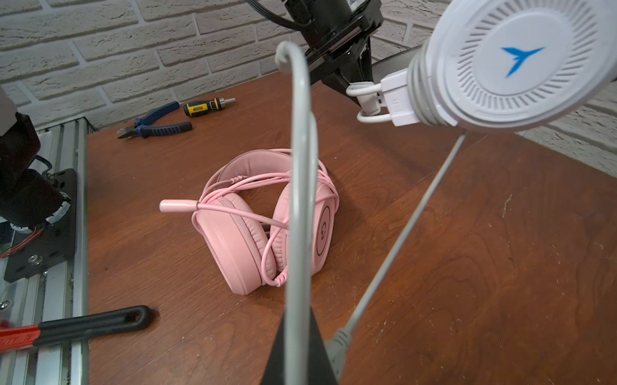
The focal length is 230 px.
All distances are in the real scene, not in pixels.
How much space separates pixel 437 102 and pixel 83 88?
71.7 centimetres

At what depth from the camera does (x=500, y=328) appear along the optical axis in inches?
9.60

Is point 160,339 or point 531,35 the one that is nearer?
point 531,35

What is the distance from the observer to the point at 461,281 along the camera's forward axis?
0.274 meters

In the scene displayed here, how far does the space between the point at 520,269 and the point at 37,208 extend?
63.1 cm

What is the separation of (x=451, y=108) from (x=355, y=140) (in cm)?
28.0

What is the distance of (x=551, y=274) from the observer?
279 millimetres

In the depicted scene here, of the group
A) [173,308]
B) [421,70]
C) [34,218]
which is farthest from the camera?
[34,218]

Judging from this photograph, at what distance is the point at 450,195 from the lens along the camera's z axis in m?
0.357

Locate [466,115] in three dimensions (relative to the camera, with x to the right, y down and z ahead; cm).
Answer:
(11.3, -5.2, 17.1)

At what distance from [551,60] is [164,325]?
1.242 feet

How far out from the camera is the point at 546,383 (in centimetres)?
21.6

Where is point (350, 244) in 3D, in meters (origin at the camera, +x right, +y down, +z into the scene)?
(0.054, 0.063, 0.305)

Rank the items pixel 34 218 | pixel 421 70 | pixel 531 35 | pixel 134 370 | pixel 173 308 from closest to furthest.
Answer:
1. pixel 531 35
2. pixel 421 70
3. pixel 134 370
4. pixel 173 308
5. pixel 34 218

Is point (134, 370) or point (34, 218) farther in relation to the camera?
point (34, 218)

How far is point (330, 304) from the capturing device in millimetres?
258

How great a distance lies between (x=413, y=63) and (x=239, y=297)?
277mm

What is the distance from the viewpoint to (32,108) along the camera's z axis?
46.7 centimetres

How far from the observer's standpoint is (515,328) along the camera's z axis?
9.60 inches

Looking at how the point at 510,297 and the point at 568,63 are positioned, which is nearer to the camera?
the point at 568,63

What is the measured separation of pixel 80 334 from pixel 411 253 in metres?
0.375

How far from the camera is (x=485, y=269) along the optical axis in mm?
283

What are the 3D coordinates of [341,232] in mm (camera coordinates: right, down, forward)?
(44, 51, 317)
